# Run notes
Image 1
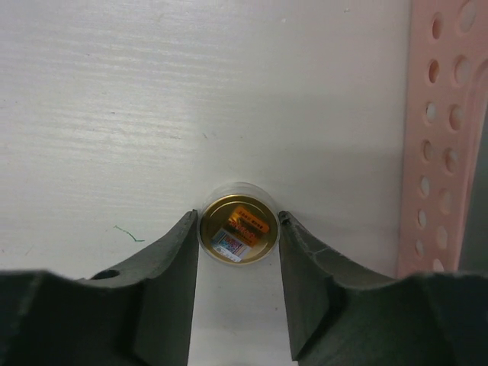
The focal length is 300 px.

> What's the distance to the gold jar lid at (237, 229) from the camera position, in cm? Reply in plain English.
The gold jar lid at (237, 229) lies at roughly 13.8 cm from the camera.
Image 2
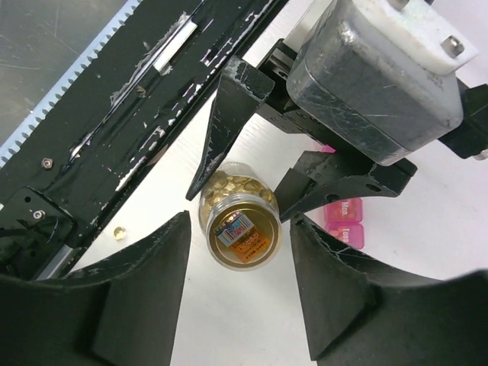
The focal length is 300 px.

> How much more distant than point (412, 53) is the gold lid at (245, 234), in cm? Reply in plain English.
The front-to-back separation from point (412, 53) back to the gold lid at (245, 234) is 8.4 cm.
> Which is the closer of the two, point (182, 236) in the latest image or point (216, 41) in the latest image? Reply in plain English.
Between point (182, 236) in the latest image and point (216, 41) in the latest image, the one that comes first in depth is point (182, 236) in the latest image.
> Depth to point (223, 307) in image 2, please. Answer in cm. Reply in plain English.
The photo places point (223, 307) in image 2 at a depth of 32.2 cm.
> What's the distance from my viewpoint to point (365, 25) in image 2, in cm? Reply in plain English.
The photo places point (365, 25) in image 2 at a depth of 6.5 cm.
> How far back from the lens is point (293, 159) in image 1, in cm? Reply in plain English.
Relative to the camera, point (293, 159) in image 1 sits at a depth of 14.2 cm.
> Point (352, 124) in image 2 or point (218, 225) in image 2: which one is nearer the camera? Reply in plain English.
In the comparison between point (352, 124) in image 2 and point (218, 225) in image 2, the closer to the camera is point (352, 124) in image 2.
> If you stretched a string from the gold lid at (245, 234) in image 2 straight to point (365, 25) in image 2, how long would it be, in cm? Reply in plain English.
The gold lid at (245, 234) in image 2 and point (365, 25) in image 2 sit about 10.8 cm from each other.
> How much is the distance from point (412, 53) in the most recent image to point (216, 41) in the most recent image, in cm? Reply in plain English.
Between point (412, 53) in the most recent image and point (216, 41) in the most recent image, the distance is 31.3 cm.
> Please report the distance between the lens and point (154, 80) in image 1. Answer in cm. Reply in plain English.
Looking through the camera, point (154, 80) in image 1 is about 13.2 cm away.
